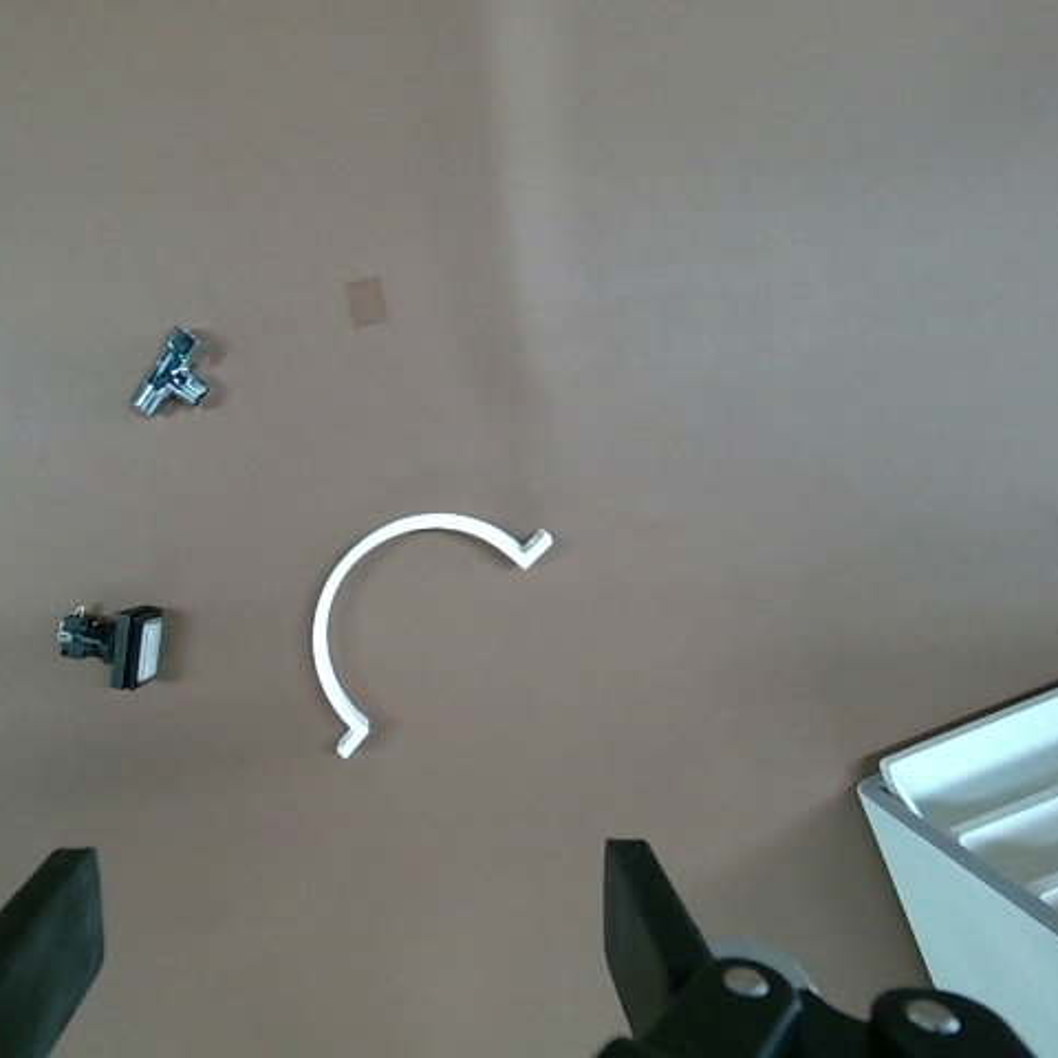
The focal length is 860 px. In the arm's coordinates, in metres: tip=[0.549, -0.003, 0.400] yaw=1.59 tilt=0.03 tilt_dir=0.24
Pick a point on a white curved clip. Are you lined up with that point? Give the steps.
White curved clip: at (419, 523)
Spot straight below the gripper: (391, 560)
Error right in the image ≈ 0.019 m
Error up in the image ≈ 0.026 m
Image right, in the arm's axes = (cos(yaw), sin(yaw)) = (cos(1.59), sin(1.59)) = (-0.019, 1.000)
Image up, in the arm's axes = (-sin(yaw), cos(yaw)) = (-1.000, -0.019)
Move = error right * image right + error up * image up = 0.019 * (-0.019, 1.000) + 0.026 * (-1.000, -0.019) = (-0.026, 0.019) m
New position = tip + move = (0.549, -0.003) + (-0.026, 0.019) = (0.523, 0.016) m
Distance to move = sqrt((-0.026)^2 + 0.019^2) = 0.032 m
Lined up (within 0.02 m)? 0.032 >= 0.02, so no
